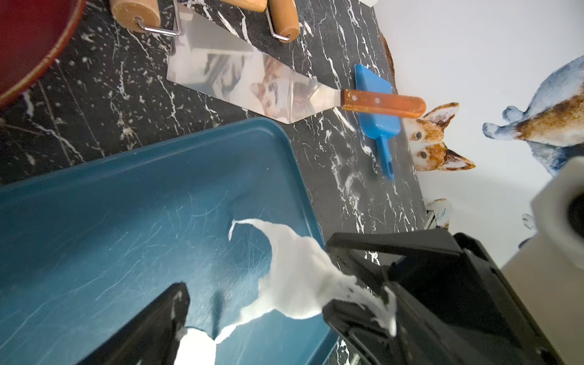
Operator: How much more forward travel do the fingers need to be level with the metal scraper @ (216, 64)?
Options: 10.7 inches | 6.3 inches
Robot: 6.3 inches
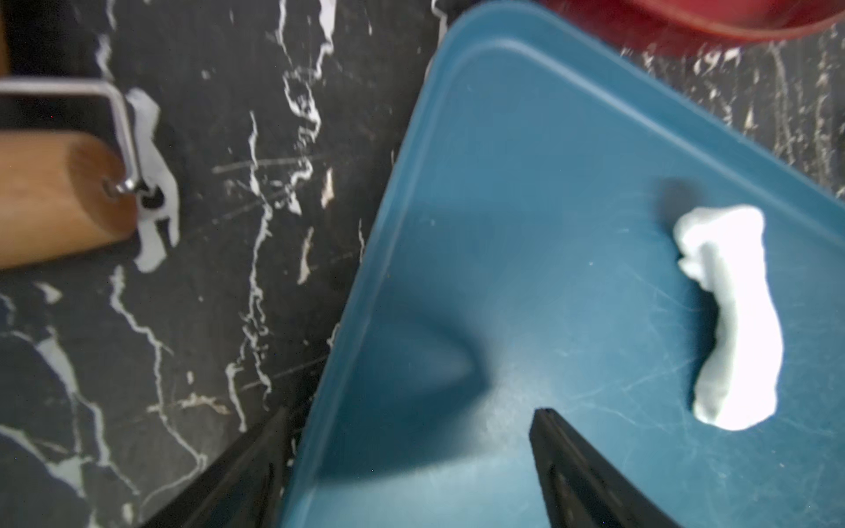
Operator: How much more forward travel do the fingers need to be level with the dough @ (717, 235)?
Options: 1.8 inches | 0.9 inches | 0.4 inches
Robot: 1.8 inches
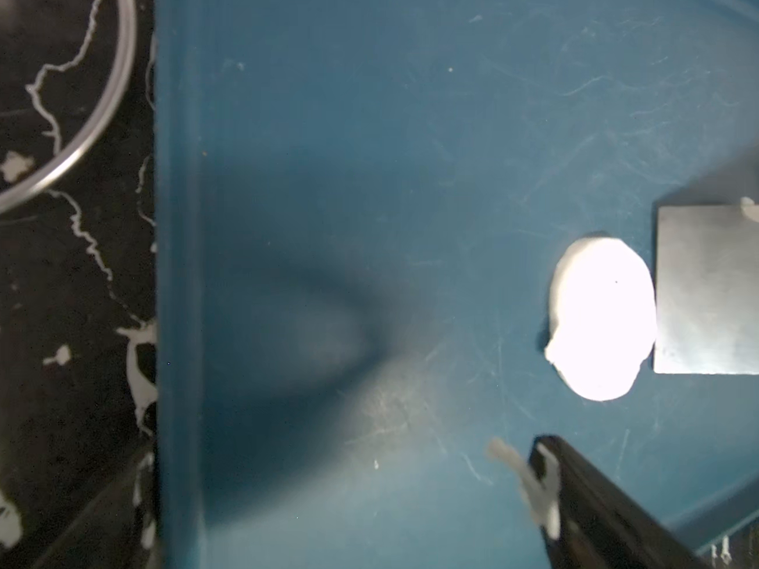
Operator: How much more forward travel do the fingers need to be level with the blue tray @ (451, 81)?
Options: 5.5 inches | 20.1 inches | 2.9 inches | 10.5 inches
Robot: 2.9 inches
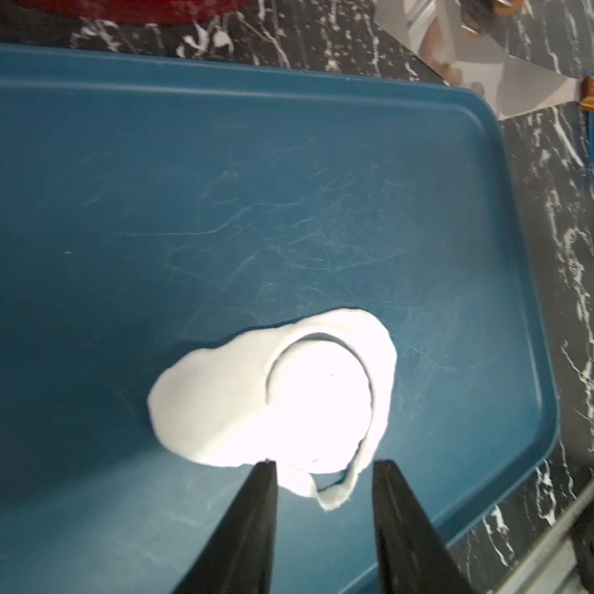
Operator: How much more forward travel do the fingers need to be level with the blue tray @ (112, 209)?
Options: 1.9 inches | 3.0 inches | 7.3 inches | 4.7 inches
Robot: 3.0 inches
